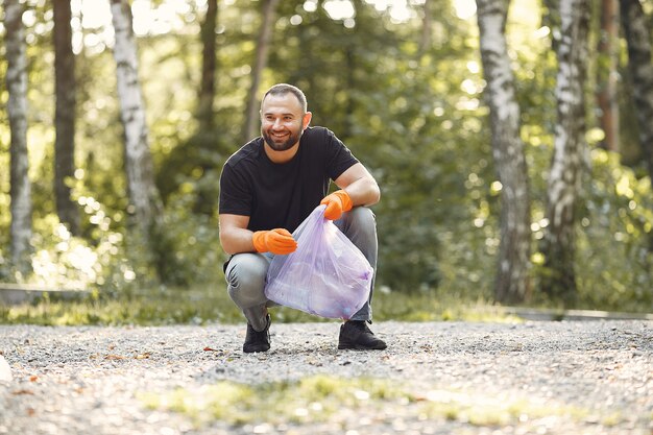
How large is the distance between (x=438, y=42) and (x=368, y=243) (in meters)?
19.7

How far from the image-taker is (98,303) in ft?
39.4

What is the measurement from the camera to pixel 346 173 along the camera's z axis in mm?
6727

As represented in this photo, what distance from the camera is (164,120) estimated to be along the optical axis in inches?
1065

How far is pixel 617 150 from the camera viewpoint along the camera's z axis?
22141mm

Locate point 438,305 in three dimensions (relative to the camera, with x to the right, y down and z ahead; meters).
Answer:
(1.20, 0.94, 11.64)

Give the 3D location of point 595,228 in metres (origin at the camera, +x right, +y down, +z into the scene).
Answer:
(3.34, 0.14, 13.51)

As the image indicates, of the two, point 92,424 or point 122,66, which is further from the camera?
point 122,66

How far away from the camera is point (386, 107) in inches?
670

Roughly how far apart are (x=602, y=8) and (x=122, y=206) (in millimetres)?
11023

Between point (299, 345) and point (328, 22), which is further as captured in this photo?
point (328, 22)

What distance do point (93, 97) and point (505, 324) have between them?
57.5 feet

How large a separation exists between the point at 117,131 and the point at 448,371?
20976mm

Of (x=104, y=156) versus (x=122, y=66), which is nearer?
(x=122, y=66)

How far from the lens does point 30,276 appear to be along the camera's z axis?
47.8ft

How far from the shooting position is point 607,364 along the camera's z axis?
5.84 metres

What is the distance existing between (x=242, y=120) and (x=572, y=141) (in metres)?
13.4

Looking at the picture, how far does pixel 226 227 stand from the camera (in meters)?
6.50

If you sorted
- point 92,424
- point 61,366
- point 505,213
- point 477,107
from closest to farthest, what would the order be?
point 92,424 < point 61,366 < point 505,213 < point 477,107

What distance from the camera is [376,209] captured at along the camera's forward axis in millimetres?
16375

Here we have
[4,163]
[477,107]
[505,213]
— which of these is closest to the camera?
[505,213]

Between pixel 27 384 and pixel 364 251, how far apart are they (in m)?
2.23

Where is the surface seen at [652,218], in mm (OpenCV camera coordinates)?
(4075, 13, 13594)
